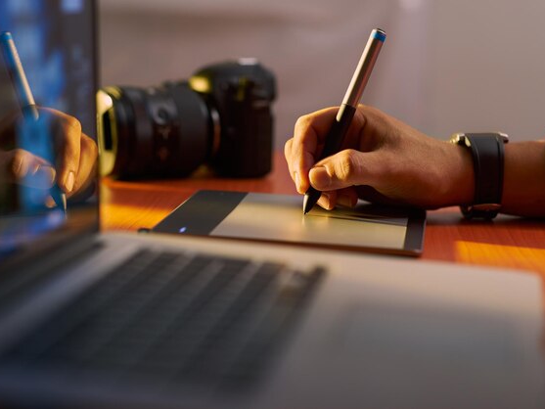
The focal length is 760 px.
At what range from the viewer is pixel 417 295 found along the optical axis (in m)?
0.44

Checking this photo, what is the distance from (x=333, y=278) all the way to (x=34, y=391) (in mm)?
213

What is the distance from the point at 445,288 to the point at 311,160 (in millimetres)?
339

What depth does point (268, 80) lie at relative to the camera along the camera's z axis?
107 centimetres

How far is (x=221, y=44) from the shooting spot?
5.75ft

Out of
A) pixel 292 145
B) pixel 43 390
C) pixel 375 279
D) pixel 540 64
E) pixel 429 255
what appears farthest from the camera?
pixel 540 64

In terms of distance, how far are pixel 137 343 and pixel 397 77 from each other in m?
1.49

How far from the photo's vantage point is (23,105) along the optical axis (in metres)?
0.49

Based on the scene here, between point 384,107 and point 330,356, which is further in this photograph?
point 384,107

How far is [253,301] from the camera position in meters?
0.41

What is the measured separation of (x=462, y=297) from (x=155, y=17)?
1.41m

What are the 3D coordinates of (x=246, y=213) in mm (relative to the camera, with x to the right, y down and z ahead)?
(-26, 9, 741)

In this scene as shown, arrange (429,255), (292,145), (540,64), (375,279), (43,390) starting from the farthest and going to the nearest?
(540,64), (292,145), (429,255), (375,279), (43,390)

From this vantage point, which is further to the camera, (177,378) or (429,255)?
(429,255)

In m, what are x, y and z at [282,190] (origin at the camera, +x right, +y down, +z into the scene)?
(0.01, -0.02, 0.94)

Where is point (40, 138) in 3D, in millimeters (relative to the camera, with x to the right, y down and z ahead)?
(-155, -44, 508)

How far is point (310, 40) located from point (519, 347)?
1.44m

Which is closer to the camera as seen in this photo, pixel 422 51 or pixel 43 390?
pixel 43 390

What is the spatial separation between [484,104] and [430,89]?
129 mm

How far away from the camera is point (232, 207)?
763 mm

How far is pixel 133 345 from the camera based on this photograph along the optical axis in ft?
1.12

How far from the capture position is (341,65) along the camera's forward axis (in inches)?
68.9

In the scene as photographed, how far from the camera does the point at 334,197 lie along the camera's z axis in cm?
76
